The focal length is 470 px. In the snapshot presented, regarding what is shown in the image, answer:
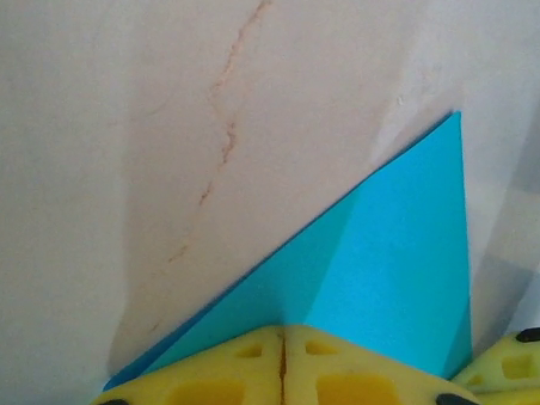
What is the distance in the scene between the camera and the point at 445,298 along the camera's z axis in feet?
0.453

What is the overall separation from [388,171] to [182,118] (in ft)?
0.172

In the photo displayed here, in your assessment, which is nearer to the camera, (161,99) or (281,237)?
(161,99)

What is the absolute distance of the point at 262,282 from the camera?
0.087 m

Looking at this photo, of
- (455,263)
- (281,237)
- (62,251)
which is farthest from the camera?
(455,263)

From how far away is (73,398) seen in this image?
69 millimetres

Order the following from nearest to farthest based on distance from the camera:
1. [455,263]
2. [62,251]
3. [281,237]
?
[62,251] → [281,237] → [455,263]

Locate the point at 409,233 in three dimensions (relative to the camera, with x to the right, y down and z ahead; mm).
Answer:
(34, 7, 115)

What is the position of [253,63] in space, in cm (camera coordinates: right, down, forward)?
(-0.2, -2.1, 7.1)

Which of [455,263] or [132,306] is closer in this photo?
[132,306]

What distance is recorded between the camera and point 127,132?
6.2 centimetres

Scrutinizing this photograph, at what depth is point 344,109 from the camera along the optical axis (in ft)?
0.287

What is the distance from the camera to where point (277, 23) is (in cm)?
7.2

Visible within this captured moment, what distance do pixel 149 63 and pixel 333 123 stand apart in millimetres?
38

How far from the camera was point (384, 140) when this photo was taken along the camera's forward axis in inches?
3.86

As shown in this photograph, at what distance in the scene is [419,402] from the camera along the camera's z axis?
64mm

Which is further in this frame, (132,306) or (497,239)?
(497,239)

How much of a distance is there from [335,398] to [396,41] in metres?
0.066

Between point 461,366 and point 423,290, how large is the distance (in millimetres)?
52

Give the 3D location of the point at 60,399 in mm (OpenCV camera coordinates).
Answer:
(-30, 28, 68)

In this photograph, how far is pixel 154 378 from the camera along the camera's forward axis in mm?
72

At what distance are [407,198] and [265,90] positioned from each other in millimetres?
51

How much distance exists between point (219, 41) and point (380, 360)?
55 millimetres
